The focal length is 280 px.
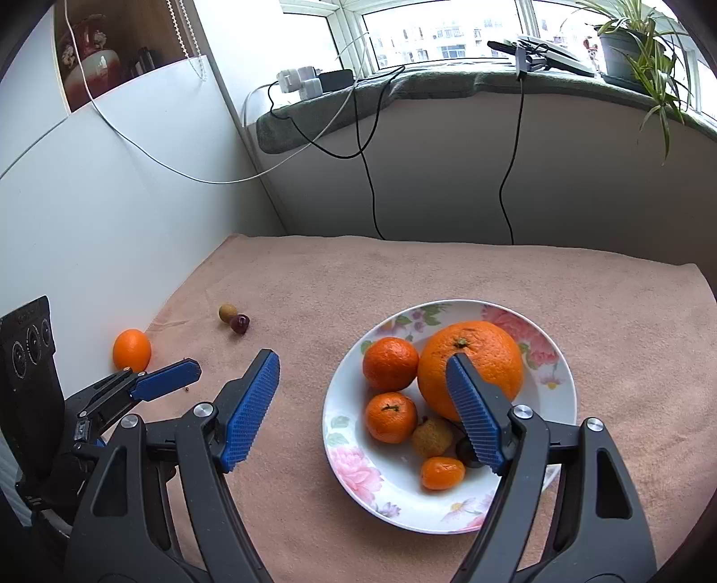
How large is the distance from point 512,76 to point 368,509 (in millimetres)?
474

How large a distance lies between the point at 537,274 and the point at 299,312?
0.265 metres

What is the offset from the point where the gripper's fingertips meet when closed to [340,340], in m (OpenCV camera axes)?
(-0.021, 0.019, 0.133)

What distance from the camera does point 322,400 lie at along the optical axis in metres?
0.223

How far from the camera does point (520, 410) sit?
70mm

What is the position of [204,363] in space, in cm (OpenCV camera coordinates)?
(-19.0, 9.7, 28.8)

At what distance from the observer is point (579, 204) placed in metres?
0.317

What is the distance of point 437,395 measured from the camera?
0.505ft

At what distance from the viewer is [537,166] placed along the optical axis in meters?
0.315

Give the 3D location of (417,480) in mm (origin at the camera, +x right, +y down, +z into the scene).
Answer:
(38, 131, 146)

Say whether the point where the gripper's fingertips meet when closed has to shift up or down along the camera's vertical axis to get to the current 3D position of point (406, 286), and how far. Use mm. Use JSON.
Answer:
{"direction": "up", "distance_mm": 33}

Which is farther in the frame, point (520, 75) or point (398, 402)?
point (520, 75)

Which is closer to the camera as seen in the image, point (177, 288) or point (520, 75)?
point (520, 75)

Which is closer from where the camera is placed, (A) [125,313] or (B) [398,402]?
(B) [398,402]

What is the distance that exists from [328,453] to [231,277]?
33.2cm

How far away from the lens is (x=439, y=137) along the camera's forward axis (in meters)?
0.354

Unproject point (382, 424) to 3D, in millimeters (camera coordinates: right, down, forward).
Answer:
(14, 92, 162)

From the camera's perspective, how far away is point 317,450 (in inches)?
7.34

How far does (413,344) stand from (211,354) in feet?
0.795

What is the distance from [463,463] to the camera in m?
0.143

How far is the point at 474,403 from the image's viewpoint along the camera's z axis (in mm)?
82

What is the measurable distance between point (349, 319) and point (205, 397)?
0.185m

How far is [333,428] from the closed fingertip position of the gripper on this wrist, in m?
0.081

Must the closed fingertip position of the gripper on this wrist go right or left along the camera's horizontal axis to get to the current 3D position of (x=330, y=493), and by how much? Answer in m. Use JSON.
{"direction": "left", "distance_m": 0.023}

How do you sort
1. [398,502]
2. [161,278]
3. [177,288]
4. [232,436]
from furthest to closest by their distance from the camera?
[177,288] > [161,278] > [398,502] > [232,436]

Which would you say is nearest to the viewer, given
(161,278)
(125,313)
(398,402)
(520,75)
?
(398,402)

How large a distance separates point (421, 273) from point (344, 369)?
0.145 metres
